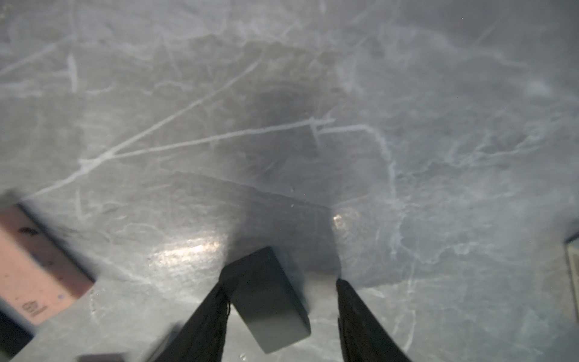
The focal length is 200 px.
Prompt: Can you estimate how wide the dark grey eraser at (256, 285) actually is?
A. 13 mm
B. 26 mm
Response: B

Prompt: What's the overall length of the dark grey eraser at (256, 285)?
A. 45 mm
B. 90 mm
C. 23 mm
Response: A

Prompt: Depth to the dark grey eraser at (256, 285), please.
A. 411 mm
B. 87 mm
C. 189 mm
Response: B

